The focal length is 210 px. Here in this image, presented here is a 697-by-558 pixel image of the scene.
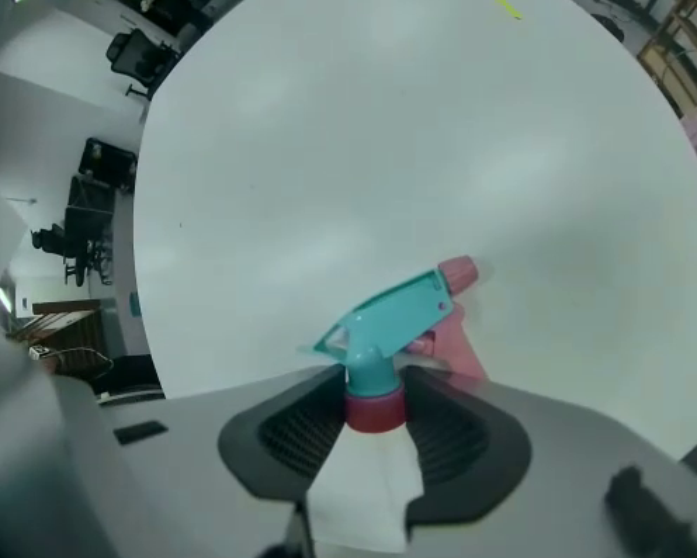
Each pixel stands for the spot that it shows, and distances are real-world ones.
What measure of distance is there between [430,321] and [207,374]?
0.211 m

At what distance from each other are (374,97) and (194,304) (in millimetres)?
232

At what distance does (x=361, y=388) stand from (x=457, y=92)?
0.175 meters

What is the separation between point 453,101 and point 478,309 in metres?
0.123

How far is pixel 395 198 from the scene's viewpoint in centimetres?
11.0

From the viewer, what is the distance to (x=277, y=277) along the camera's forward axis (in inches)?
5.62

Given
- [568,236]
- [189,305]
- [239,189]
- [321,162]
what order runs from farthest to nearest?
[189,305]
[239,189]
[321,162]
[568,236]

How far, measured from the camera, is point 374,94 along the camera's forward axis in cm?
11.2

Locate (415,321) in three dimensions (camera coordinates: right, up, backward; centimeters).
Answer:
(3.2, -2.1, -9.8)

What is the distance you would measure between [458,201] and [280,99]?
16.8 cm

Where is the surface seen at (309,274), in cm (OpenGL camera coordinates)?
(-2.4, 0.2, -13.2)

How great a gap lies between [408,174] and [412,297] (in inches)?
2.66

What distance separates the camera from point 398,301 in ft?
0.331

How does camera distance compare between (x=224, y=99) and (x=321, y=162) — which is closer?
(x=321, y=162)

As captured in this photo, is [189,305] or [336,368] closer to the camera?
[336,368]

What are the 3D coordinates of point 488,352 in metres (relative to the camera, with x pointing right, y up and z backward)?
(0.071, -0.039, -0.093)

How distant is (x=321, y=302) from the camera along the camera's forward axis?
0.425 ft

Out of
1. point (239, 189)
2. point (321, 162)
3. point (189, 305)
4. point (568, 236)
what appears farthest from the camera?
point (189, 305)

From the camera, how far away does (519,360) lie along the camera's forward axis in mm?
86

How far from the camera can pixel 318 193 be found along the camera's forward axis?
0.423ft

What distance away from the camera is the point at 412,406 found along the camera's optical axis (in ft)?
0.287

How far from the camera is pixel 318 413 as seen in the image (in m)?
0.080

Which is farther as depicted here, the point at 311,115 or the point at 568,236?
the point at 311,115
